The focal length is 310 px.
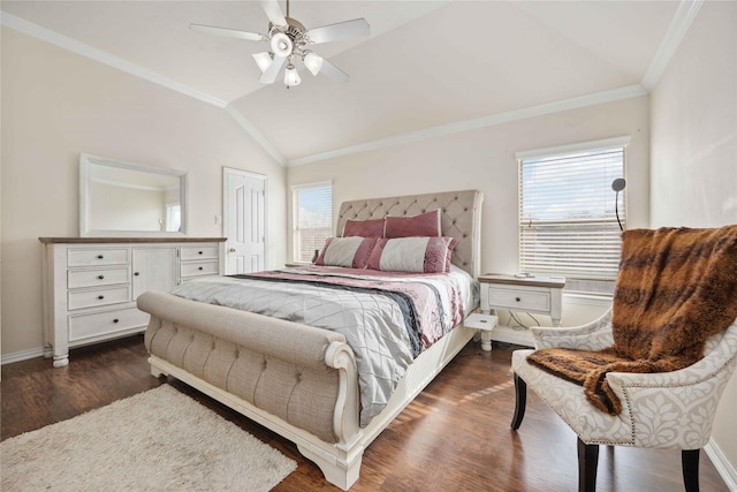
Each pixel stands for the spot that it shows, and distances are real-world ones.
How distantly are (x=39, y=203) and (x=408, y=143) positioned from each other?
149 inches

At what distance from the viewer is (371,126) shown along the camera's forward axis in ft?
12.9

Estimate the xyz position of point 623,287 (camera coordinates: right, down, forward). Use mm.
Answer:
(1270, 206, 1527)

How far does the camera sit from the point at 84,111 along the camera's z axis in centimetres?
306

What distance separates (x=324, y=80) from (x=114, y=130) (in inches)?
90.6

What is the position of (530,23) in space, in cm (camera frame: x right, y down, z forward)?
(124, -171, 236)

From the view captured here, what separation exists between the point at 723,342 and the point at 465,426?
117cm

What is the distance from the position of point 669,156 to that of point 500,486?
2.40 meters

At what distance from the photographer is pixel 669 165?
7.02 ft

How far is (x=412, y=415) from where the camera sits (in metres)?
1.84

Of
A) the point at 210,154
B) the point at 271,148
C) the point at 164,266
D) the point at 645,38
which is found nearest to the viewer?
the point at 645,38

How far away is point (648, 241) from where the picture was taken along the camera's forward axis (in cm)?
152

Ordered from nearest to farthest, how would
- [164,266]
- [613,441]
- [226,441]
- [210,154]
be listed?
[613,441] < [226,441] < [164,266] < [210,154]

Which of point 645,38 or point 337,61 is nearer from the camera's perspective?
point 645,38

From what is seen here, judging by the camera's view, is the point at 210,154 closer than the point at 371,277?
No

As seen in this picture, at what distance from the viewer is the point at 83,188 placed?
302cm

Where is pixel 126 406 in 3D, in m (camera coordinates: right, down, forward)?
(-1.50, 0.99, 1.90)

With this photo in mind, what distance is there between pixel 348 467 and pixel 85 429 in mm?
1517

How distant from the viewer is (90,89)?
3082 mm

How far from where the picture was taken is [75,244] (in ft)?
8.81

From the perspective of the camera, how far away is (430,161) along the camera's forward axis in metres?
3.74

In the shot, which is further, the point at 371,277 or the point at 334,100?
the point at 334,100

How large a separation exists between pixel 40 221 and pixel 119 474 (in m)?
2.70
